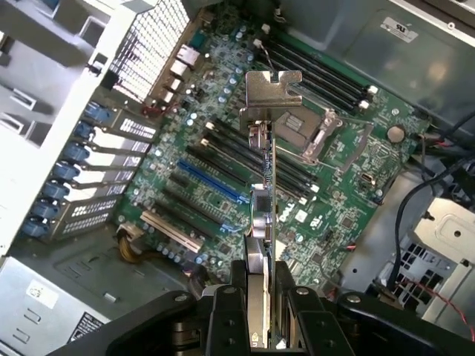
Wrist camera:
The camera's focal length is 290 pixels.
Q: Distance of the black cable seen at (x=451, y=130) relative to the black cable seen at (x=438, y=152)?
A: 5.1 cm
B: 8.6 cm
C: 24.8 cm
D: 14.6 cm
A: A: 5.1 cm
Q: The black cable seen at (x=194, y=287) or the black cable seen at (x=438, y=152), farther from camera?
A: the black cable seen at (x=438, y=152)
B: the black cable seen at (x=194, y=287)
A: A: the black cable seen at (x=438, y=152)
